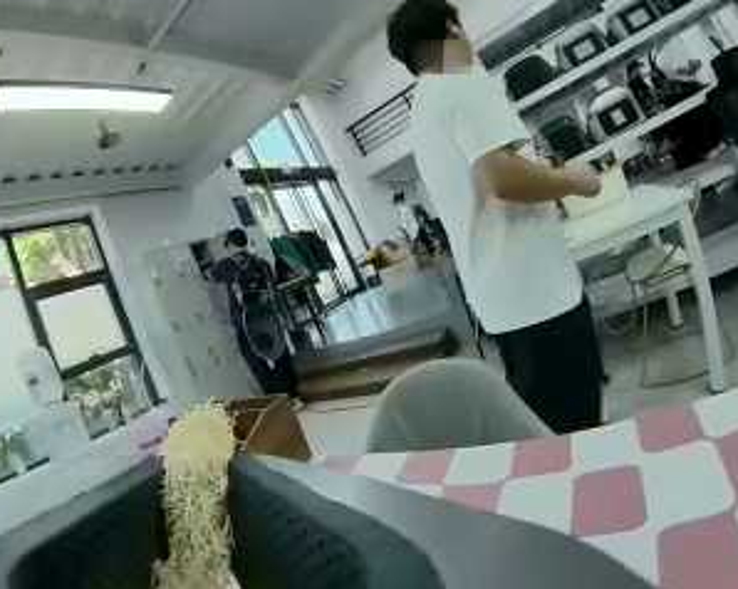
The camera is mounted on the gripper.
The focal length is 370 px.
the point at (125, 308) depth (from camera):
327.9 cm
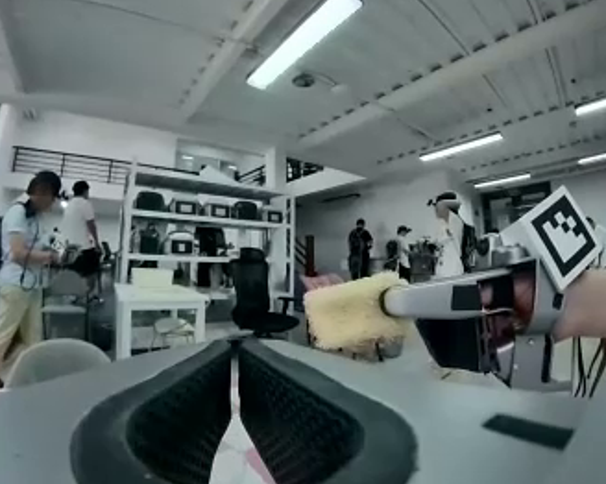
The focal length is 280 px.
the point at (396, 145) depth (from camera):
444.8 cm
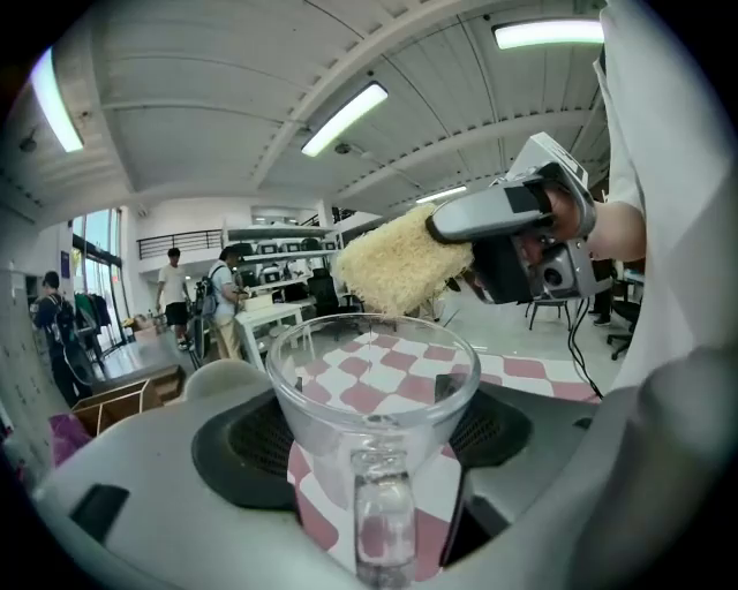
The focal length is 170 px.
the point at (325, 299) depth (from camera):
259.6 cm
